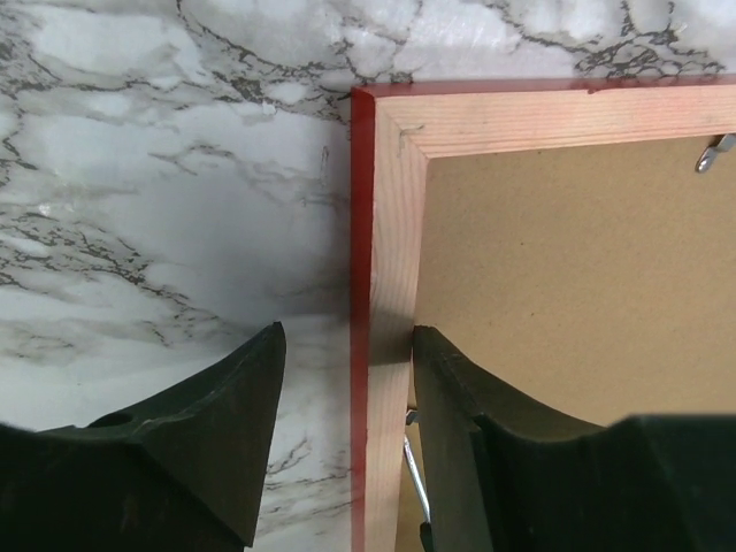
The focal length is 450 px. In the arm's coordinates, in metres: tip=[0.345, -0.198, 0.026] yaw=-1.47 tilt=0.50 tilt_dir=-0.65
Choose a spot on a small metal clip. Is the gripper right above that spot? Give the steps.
Small metal clip: at (704, 166)
Spot straight below the gripper: (351, 338)
Gap right in the picture ≈ 0.137 m
Gap up in the picture ≈ 0.045 m
Picture right, in the arm's axes = (cos(yaw), sin(yaw)) = (cos(-1.47), sin(-1.47)) = (0.101, -0.995)
Picture up, in the arm's axes = (-sin(yaw), cos(yaw)) = (0.995, 0.101)
Move = gap right × picture right + gap up × picture up = 0.137 × (0.101, -0.995) + 0.045 × (0.995, 0.101) = (0.059, -0.132) m
New position = tip + move = (0.345, -0.198) + (0.059, -0.132) = (0.404, -0.330) m
Length of the move = √(0.059² + (-0.132)²) = 0.145 m
Lined up (within 0.02 m)? 0.145 ≥ 0.02, so no
